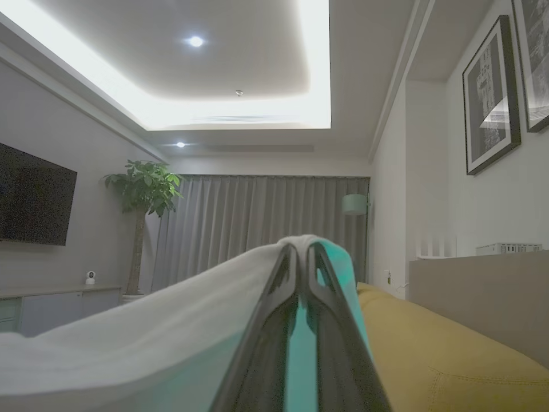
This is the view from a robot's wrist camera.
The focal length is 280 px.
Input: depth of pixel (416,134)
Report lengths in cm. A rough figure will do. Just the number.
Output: 191
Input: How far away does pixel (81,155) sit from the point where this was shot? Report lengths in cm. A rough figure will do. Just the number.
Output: 308
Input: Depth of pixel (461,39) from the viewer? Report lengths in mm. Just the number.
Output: 1595
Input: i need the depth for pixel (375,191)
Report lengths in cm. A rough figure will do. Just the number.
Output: 324
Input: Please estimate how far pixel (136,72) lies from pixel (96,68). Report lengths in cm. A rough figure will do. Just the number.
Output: 37
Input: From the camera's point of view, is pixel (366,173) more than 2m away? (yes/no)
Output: Yes
